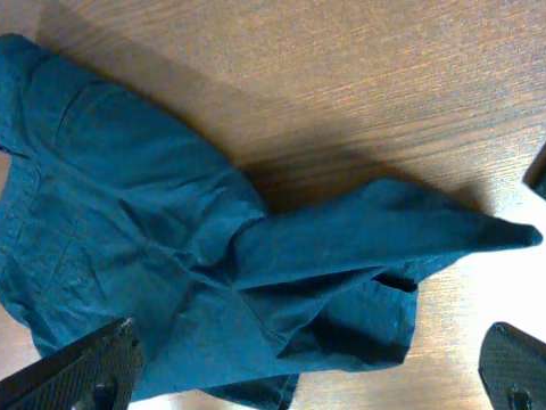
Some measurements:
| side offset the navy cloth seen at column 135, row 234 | left by 16.7 centimetres |
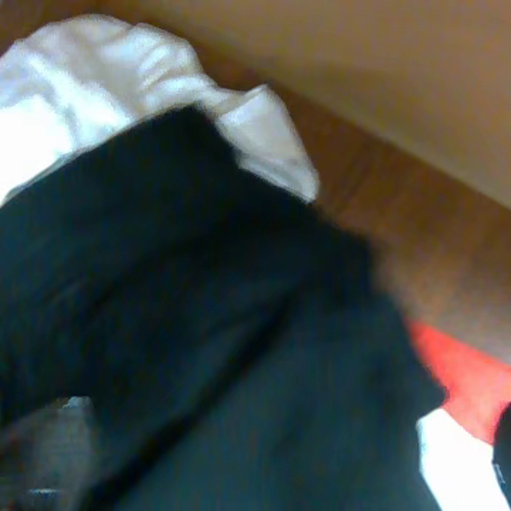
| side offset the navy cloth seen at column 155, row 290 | left by 9.9 centimetres |
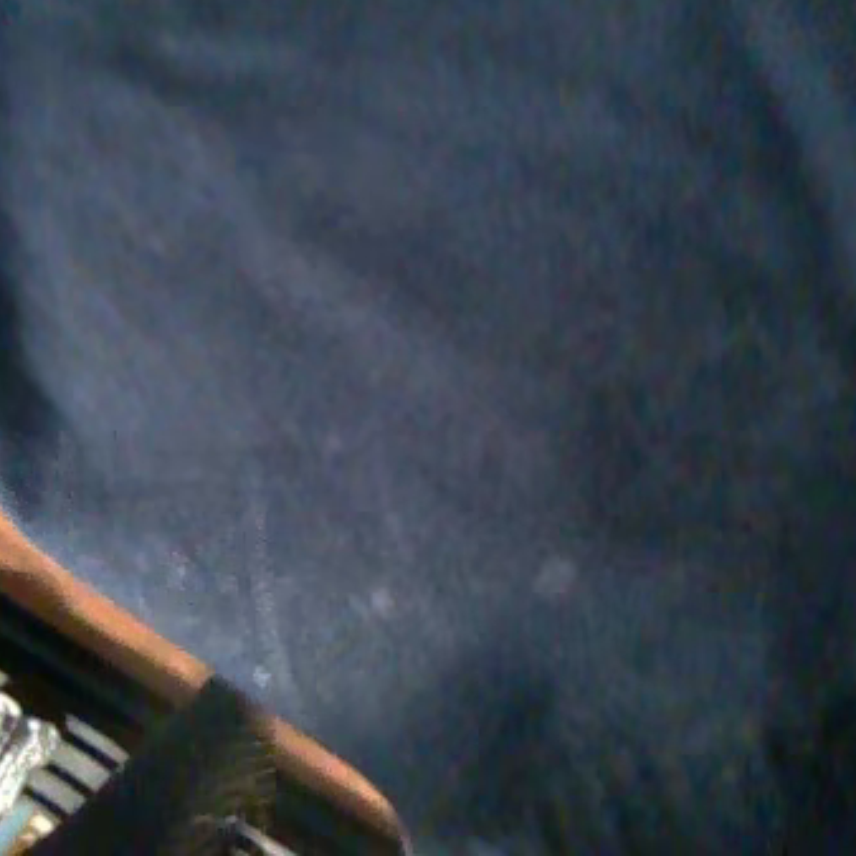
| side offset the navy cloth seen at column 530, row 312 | right by 2.4 centimetres |
